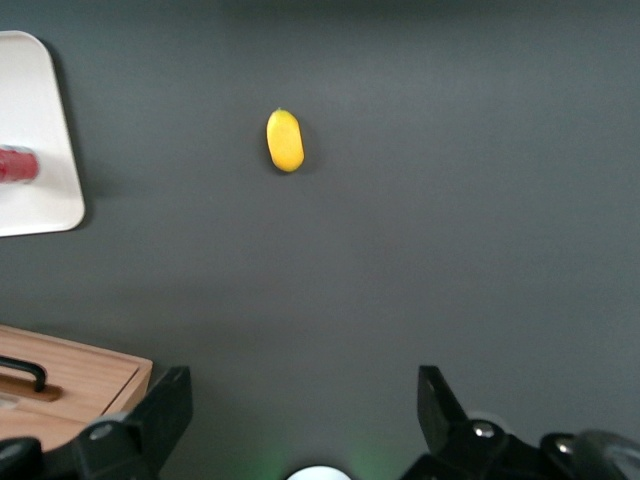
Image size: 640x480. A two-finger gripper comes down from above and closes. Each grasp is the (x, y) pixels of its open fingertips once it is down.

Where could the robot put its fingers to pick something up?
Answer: [[261, 143], [308, 138]]

